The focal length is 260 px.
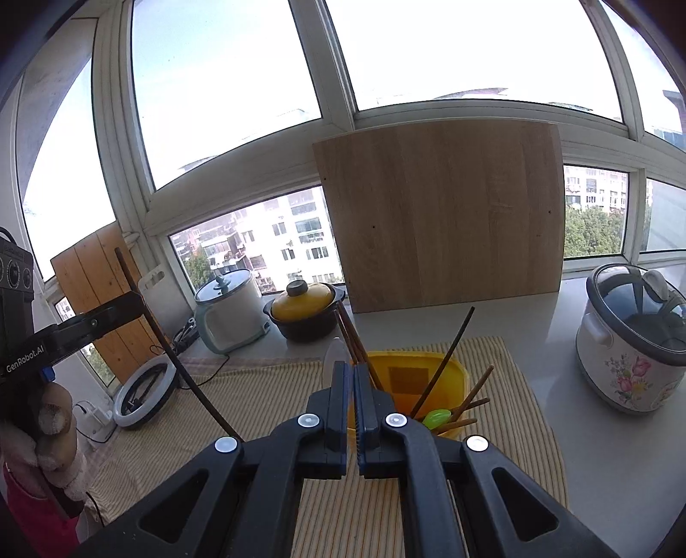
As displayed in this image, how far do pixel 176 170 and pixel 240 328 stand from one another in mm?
516

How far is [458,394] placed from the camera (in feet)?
0.837

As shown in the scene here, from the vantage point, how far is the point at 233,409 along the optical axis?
1.485 ft

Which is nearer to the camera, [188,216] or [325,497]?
[325,497]

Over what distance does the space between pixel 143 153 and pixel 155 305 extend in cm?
50.5

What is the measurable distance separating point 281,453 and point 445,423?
0.636 feet

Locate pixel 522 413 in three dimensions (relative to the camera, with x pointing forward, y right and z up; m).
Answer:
(0.306, 0.268, -0.175)

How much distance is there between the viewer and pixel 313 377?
0.490 m

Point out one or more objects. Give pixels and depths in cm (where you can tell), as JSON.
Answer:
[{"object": "yellow bin", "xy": [446, 374], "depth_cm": 28.2}, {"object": "clear plastic spoon", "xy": [335, 350]}]

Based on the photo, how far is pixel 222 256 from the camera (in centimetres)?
77.4

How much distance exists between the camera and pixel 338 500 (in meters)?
0.275

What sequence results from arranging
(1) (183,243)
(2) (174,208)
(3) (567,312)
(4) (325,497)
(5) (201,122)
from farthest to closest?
(1) (183,243), (2) (174,208), (5) (201,122), (3) (567,312), (4) (325,497)

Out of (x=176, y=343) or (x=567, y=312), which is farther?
(x=176, y=343)

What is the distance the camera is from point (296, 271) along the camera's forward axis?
759 millimetres

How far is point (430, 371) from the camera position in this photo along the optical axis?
295 millimetres

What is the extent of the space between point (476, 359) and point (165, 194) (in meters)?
0.905

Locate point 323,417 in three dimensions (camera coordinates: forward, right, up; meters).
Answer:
(0.082, -0.007, -0.040)

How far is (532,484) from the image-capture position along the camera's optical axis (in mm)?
43
